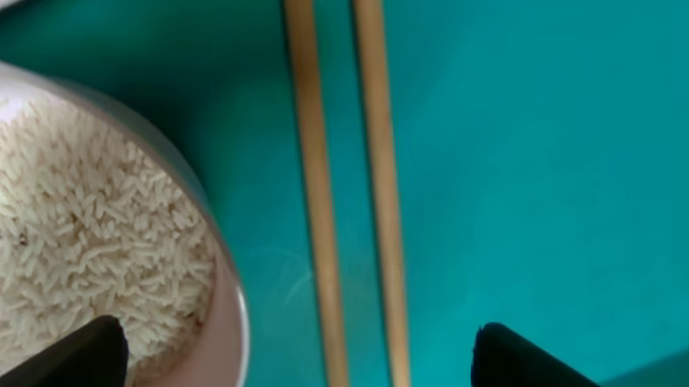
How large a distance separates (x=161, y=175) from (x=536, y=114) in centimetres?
10.8

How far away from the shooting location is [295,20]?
118 millimetres

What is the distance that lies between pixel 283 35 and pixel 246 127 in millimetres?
27

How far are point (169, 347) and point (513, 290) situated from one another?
0.112m

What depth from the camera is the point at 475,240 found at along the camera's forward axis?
15.5 cm

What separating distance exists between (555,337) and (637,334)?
3.3 cm

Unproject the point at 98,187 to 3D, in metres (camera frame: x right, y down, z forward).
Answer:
(-0.063, -0.002, 0.114)

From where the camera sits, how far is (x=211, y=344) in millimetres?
125

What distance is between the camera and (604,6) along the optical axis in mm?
134

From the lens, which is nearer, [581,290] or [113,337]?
[113,337]

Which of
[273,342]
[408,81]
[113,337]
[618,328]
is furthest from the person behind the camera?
[618,328]

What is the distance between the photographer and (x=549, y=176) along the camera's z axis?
151mm

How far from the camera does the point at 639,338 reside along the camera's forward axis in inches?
7.26

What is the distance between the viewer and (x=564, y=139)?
14.7 cm

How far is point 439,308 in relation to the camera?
162 millimetres

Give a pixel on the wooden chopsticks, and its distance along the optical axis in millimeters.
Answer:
(315, 132), 129 millimeters

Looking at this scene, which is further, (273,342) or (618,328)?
(618,328)

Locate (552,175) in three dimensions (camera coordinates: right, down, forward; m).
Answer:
(0.064, -0.006, 0.151)
